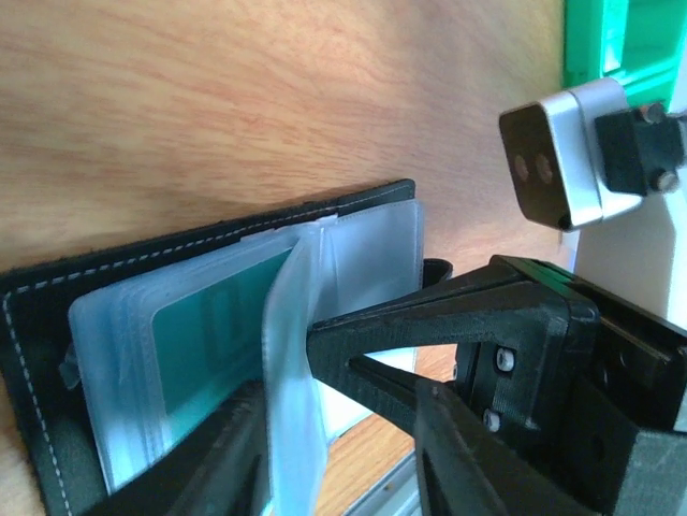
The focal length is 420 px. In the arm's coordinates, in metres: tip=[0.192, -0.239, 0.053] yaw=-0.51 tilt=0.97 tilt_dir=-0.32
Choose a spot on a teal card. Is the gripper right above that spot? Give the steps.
Teal card: at (208, 333)
Spot straight below the gripper: (243, 358)
Offset right in the image ≈ -0.010 m
Offset up in the image ≈ 0.012 m
Image right, in the arm's axes = (cos(yaw), sin(yaw)) = (cos(-0.51), sin(-0.51)) = (0.873, -0.488)
Image up, in the arm's axes = (-sin(yaw), cos(yaw)) = (0.488, 0.873)
Move = offset right × image right + offset up × image up = -0.010 × (0.873, -0.488) + 0.012 × (0.488, 0.873) = (-0.003, 0.015) m
Goal = tip + move = (0.192, -0.239) + (-0.003, 0.015) = (0.189, -0.224) m
Distance to move = √((-0.003)² + 0.015²) = 0.015 m
Lined up (within 0.02 m)? 0.015 < 0.02, so yes
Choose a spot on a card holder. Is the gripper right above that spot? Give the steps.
Card holder: at (39, 295)
Spot straight below the gripper: (243, 358)
Offset right in the image ≈ -0.040 m
Offset up in the image ≈ 0.029 m
Image right, in the arm's axes = (cos(yaw), sin(yaw)) = (cos(-0.51), sin(-0.51)) = (0.873, -0.488)
Image up, in the arm's axes = (-sin(yaw), cos(yaw)) = (0.488, 0.873)
Move = offset right × image right + offset up × image up = -0.040 × (0.873, -0.488) + 0.029 × (0.488, 0.873) = (-0.021, 0.045) m
Goal = tip + move = (0.192, -0.239) + (-0.021, 0.045) = (0.171, -0.194) m
Distance to move = √((-0.021)² + 0.045²) = 0.050 m
Lined up (within 0.02 m)? 0.050 ≥ 0.02, so no
